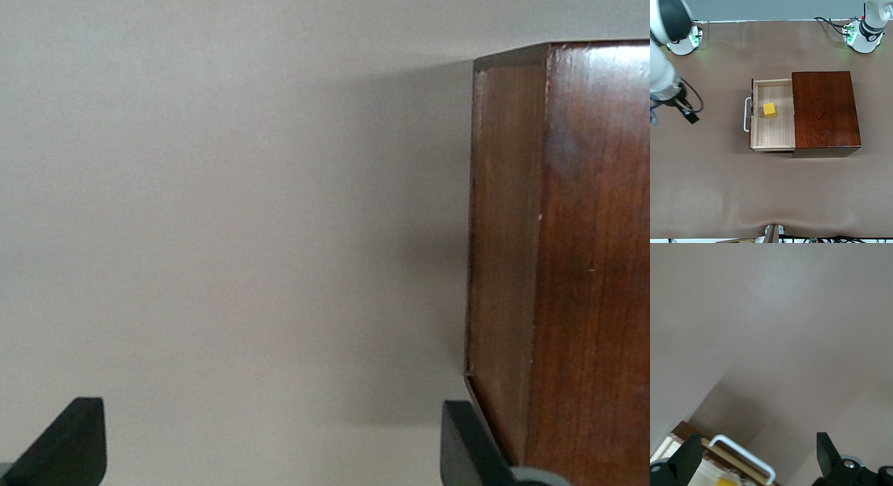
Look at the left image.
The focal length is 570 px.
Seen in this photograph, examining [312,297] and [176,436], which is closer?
[312,297]

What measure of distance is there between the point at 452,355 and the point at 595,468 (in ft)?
0.72

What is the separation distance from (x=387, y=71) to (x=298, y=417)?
0.40 meters

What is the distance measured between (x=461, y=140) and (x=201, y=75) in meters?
0.28

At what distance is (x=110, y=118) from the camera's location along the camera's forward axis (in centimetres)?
59.0

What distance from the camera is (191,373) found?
0.66 metres

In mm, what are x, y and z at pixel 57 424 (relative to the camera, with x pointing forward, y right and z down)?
(136, -63, 43)

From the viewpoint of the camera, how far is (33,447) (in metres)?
0.12

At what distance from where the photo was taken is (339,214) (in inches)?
23.99

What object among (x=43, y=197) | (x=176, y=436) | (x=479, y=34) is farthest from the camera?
(x=176, y=436)

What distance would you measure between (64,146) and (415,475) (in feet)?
1.79

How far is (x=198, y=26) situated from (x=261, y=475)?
51.5 centimetres

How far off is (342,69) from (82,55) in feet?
0.89

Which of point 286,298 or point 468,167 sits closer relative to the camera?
point 468,167

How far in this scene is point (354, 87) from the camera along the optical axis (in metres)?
0.58

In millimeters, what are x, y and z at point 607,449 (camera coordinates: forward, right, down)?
(435, 210, 153)

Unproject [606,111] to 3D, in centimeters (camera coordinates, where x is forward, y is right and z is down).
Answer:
(37.1, 18.3, -8.6)

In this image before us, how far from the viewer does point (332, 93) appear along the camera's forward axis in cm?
57.7

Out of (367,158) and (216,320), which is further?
(216,320)

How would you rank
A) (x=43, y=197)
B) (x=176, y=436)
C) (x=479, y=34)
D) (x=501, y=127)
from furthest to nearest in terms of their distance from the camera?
1. (x=176, y=436)
2. (x=43, y=197)
3. (x=479, y=34)
4. (x=501, y=127)

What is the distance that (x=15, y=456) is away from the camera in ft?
2.28

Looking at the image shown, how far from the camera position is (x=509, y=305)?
0.47 m

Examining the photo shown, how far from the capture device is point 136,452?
68.9 cm
